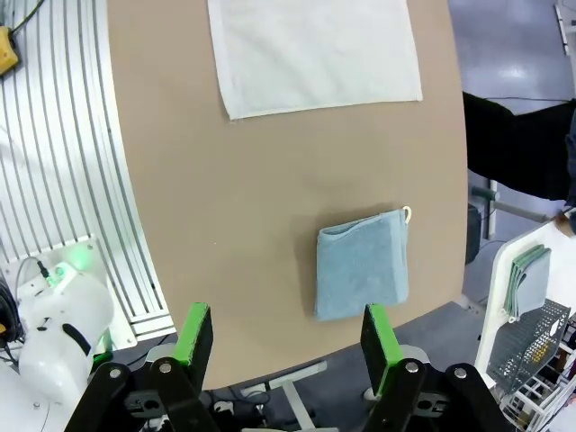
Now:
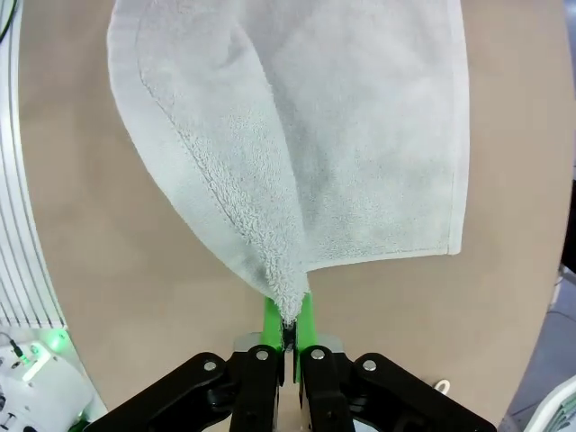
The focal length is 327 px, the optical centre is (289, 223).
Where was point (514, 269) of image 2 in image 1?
[429, 121]
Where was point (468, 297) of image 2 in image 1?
[403, 137]
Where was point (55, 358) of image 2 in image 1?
[81, 274]
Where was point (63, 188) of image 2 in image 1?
[144, 73]
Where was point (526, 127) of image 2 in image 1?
[417, 36]
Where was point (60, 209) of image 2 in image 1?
[140, 87]
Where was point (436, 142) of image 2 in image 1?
[363, 43]
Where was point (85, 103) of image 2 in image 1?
[164, 21]
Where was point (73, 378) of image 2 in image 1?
[99, 290]
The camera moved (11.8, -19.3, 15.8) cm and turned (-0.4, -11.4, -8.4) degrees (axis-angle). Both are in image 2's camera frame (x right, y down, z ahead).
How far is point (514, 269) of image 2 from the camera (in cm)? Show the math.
Same point in image 1: (429, 121)
Lens distortion: too large to triangulate
Estimated depth ~ 30.9 cm
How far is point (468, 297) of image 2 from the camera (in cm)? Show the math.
Same point in image 1: (403, 137)
Lens distortion: too large to triangulate
Estimated depth ~ 31.1 cm
